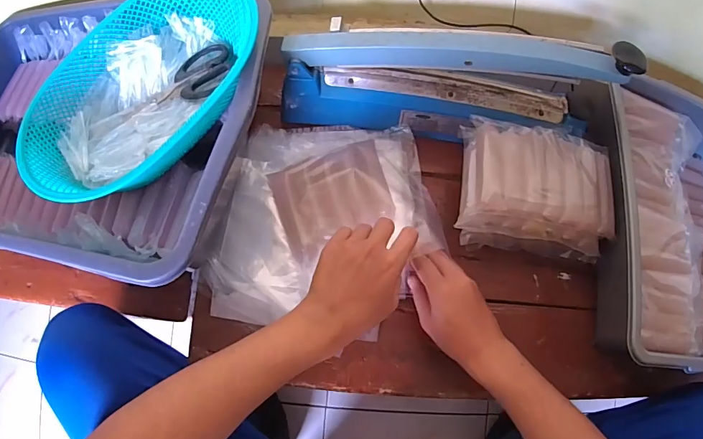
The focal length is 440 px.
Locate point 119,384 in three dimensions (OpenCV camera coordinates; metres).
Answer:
(-0.208, 0.141, 0.333)

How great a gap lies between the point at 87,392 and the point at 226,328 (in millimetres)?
188

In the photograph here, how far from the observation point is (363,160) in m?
0.54

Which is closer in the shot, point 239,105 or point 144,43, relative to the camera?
point 239,105

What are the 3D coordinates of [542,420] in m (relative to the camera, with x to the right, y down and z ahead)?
(0.180, 0.180, 0.350)

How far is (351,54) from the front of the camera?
1.584ft

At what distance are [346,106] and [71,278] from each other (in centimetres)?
41.9

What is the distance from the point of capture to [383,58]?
19.02 inches

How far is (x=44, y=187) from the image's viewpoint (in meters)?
0.37

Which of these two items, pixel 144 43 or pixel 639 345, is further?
pixel 144 43

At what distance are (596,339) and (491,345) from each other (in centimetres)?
19.2

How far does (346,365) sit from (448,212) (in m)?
0.23

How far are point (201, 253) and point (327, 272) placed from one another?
18.8cm

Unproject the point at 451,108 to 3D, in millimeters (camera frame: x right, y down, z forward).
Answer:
(123, -140, 530)

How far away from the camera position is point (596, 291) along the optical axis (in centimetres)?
51.7

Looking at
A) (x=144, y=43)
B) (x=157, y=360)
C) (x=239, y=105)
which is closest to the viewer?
(x=157, y=360)

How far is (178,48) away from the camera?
1.633 ft

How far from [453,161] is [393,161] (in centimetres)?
8.5

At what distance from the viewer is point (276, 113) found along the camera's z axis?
581 millimetres

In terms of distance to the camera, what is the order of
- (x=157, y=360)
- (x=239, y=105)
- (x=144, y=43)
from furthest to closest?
(x=144, y=43) → (x=239, y=105) → (x=157, y=360)

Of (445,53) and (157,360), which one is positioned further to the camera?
(445,53)

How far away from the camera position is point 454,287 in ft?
1.42

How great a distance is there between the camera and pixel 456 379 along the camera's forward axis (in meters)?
0.49
